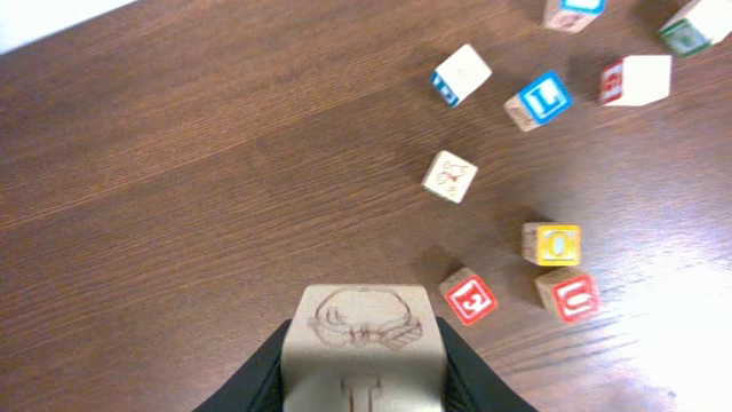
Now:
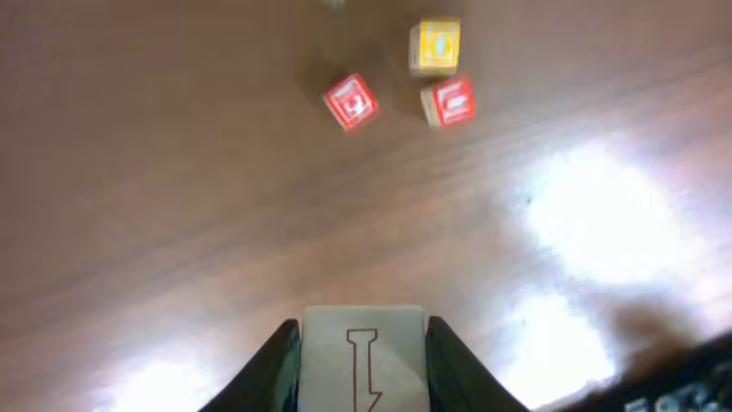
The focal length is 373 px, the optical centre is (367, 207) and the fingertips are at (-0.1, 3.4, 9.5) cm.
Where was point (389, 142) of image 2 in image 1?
[506, 329]
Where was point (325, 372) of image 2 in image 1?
out of view
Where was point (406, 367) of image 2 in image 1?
out of view
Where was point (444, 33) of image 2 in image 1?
[563, 238]
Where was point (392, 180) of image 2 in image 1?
[511, 366]
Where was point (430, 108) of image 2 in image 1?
[549, 298]
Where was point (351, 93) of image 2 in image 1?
[470, 292]
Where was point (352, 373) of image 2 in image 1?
out of view
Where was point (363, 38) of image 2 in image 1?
[477, 232]
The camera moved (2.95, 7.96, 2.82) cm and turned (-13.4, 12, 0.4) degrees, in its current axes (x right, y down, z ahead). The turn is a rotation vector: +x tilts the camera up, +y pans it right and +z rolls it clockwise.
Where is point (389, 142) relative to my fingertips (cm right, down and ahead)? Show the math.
Match in image 1: (506, 329)
Lens distortion: small
Corrected for the turn = (506, 329) rotated by (13.4, -12, -0.4) degrees = (418, 233)
Disparity in y = 233 − 142 = 91 px
Pixels from centre = 233 − 207 = 26 px
Depth = (focal length × move down − pixels from centre × move ahead) ÷ disparity = (373 × 7.96 − 26 × 2.82) ÷ 91 = (2969.08 − 73.32) ÷ 91 = 2895.76 ÷ 91 = 31.8 cm
Right of the camera = (x − centre x) × depth ÷ focal length = (389 − 367) × 31.8 ÷ 373 = 1.9 cm
Down from the camera = (y − centre y) × depth ÷ focal length = (142 − 207) × 31.8 ÷ 373 = -5.5 cm
From the fingertips = (right, down, depth) − fingertips = (1.9, -5.5, 31.8) − (-0.1, 3.4, 9.5) = (2.0, -8.9, 22.3) cm
Between the fingers? no
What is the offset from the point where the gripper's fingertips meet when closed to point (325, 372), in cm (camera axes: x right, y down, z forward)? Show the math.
Match in image 1: out of view, so can't triangulate
Estimated depth ≈ 8.3 cm
Right of the camera = (x − centre x) × depth ÷ focal length = (325 − 367) × 8.3 ÷ 373 = -0.9 cm
Down from the camera = (y − centre y) × depth ÷ focal length = (372 − 207) × 8.3 ÷ 373 = 3.7 cm
From the fingertips = (right, down, depth) − fingertips = (-0.9, 3.7, 8.3) − (-0.1, 3.4, 9.5) = (-0.8, 0.3, -1.2) cm
Between the fingers? yes
